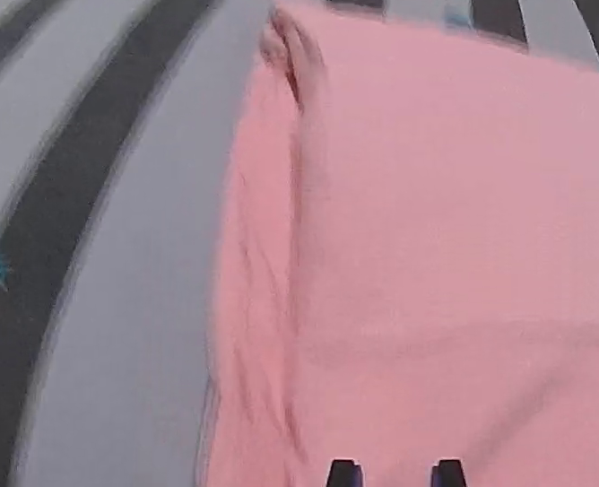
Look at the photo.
1. Find the pink garment. Give the pixel, then the depth in mm. If it isn't there, say "None".
(501, 300), 180 millimeters
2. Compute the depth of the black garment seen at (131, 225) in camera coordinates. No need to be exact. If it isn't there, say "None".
None
